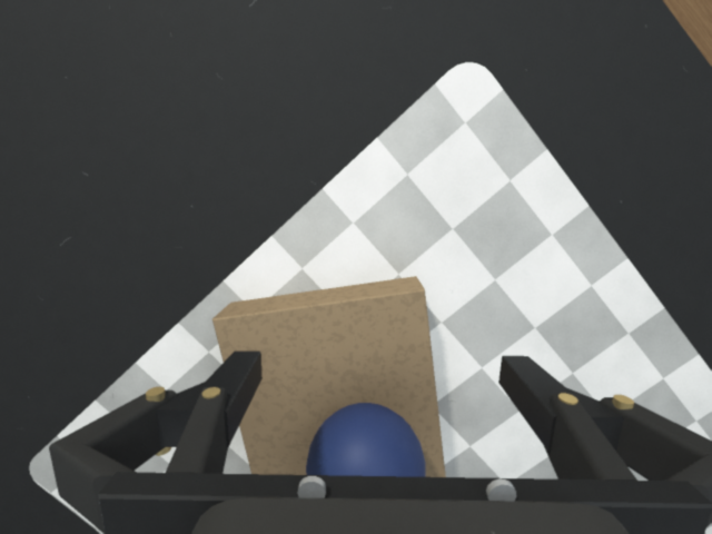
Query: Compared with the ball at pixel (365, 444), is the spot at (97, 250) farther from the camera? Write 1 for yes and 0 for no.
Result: 1
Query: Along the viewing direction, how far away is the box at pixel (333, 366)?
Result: roughly 18.8 centimetres
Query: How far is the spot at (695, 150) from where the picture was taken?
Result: roughly 18.9 centimetres
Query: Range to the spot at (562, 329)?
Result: roughly 21.3 centimetres
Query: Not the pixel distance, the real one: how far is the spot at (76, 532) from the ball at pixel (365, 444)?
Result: roughly 25.6 centimetres
